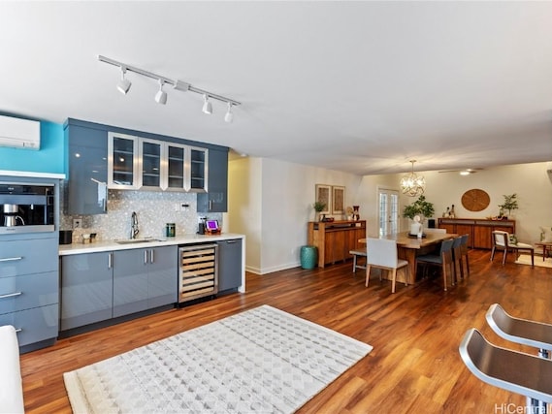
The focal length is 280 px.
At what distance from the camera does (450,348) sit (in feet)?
8.96

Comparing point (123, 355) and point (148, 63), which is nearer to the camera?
point (148, 63)

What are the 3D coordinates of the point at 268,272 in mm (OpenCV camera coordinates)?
(-160, 1277, 5459)

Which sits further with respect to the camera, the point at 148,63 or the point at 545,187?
the point at 545,187

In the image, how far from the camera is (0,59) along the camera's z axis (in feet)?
5.63

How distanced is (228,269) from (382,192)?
663 centimetres

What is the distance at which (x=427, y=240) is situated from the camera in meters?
5.09

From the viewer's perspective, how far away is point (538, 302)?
4127 mm

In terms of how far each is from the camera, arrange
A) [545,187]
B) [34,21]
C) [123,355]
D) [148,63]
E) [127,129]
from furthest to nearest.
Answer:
[545,187] → [127,129] → [123,355] → [148,63] → [34,21]

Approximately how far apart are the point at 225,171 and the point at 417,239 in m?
3.65

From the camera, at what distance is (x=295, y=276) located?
17.2 ft

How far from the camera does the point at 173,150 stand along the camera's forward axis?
376cm

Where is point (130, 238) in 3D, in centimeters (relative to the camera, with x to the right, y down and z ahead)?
(-191, 42, 361)

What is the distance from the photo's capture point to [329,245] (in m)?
6.18

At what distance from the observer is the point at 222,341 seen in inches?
107

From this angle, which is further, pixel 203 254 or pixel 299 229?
pixel 299 229

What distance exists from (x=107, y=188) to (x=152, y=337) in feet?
5.65

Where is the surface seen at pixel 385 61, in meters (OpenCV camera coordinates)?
(0.69, -0.92, 1.83)

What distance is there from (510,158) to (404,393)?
5115mm

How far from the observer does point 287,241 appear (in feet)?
19.4

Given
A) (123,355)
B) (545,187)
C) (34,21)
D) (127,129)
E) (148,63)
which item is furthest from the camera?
(545,187)

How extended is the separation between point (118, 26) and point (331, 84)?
56.7 inches

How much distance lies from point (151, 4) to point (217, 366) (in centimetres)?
248
